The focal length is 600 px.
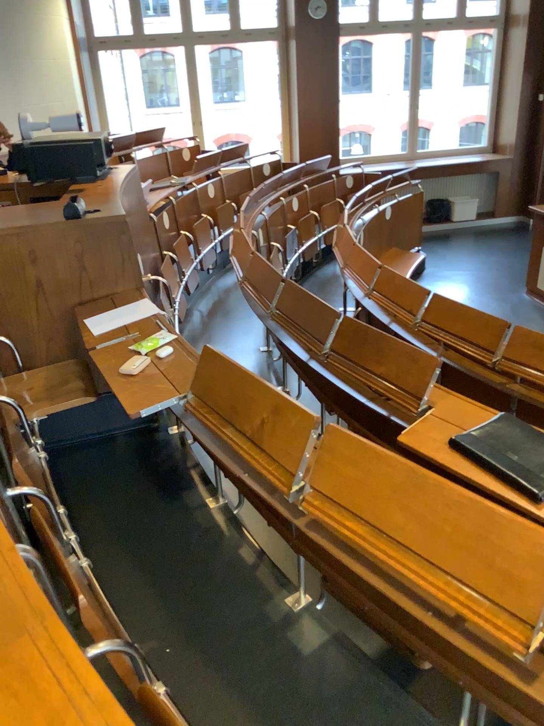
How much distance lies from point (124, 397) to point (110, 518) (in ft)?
2.64

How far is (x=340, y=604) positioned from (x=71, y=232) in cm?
196

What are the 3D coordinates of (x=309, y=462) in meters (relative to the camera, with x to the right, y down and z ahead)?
(0.09, 0.26, 1.47)

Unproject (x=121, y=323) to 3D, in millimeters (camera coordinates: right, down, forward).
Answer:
(-621, -132, 2500)

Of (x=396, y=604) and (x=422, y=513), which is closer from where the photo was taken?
(x=422, y=513)

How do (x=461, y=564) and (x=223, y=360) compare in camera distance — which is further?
(x=223, y=360)

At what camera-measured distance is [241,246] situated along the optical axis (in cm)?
372

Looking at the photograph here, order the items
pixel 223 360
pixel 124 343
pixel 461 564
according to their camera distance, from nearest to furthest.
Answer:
pixel 461 564 → pixel 223 360 → pixel 124 343

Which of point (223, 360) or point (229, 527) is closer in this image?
point (223, 360)

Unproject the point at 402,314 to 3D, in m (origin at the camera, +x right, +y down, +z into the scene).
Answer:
(0.77, -0.24, 3.53)

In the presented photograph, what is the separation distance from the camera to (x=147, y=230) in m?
4.39

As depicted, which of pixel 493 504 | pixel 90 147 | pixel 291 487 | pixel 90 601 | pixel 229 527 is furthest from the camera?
pixel 90 147

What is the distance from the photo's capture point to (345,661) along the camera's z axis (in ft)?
6.13

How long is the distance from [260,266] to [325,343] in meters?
0.89

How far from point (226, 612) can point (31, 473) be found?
82cm

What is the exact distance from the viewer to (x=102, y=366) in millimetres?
2207

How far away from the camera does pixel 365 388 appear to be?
8.01 ft

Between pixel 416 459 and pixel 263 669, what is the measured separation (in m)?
0.85

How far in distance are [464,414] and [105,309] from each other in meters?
1.65

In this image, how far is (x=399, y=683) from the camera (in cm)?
182

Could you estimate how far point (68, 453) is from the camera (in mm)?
3020

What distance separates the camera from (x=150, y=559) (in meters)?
2.32

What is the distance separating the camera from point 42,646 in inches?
31.2
